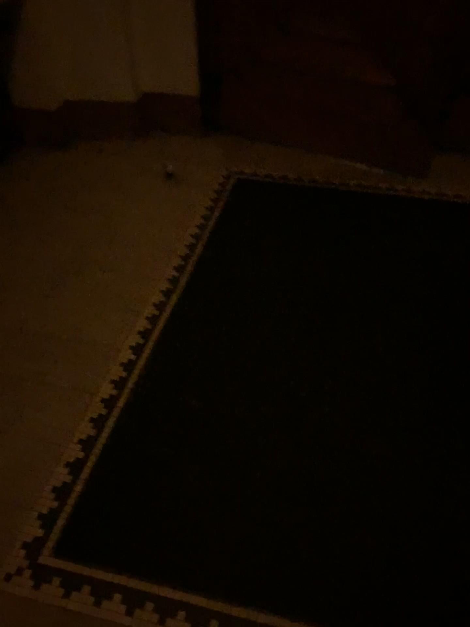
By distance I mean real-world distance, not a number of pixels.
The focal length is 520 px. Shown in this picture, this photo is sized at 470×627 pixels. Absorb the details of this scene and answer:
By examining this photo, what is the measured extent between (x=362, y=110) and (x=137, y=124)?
129 centimetres

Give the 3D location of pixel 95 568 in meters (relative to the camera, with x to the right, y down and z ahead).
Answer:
(-0.34, 0.65, 1.28)

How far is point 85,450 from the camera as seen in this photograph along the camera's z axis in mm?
1525

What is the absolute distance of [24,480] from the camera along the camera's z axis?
4.79ft

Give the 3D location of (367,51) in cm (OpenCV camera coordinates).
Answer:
(62, -119, 242)

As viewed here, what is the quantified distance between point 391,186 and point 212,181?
2.98ft

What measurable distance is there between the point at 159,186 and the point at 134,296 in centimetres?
84

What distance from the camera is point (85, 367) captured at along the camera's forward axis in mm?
1758

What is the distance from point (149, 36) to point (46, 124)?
0.75 metres

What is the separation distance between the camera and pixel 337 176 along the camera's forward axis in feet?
8.81

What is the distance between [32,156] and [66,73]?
1.60 ft

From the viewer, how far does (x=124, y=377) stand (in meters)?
1.73

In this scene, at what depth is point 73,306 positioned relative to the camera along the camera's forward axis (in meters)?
1.98

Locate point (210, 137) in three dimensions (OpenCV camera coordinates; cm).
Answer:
(-14, -99, 303)

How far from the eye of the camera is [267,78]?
2.77 metres

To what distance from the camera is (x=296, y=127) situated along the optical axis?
2.84m

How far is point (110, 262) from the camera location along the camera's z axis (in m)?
2.18
